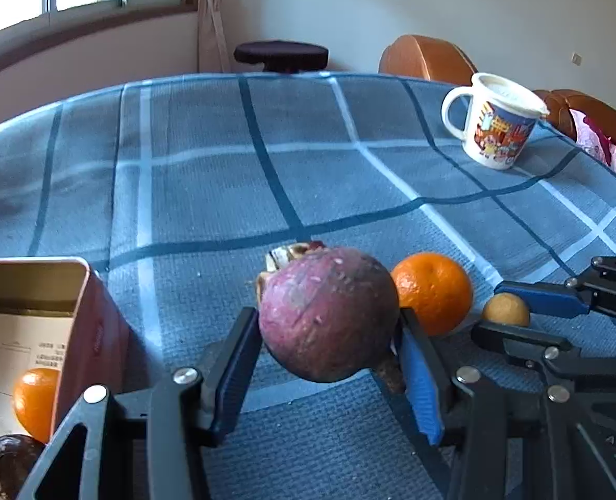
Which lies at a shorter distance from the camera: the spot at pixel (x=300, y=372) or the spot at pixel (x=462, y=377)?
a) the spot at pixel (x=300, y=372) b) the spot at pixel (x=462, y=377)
b)

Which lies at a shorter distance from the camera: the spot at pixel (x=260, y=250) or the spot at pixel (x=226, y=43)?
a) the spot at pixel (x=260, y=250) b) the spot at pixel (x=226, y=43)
a)

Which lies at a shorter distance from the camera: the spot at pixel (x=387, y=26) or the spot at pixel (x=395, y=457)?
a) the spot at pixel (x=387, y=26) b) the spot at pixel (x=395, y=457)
b)

